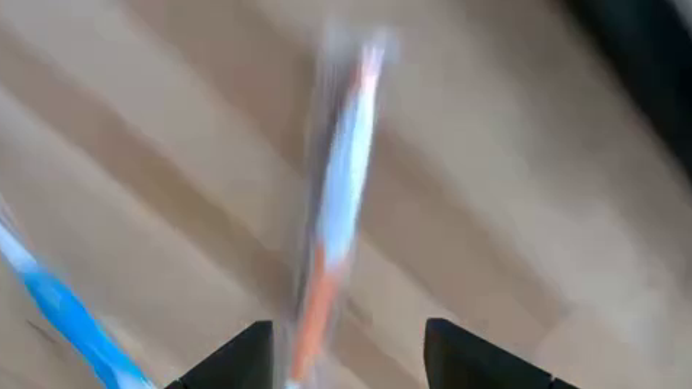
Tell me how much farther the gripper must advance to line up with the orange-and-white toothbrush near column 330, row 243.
6.7 centimeters.
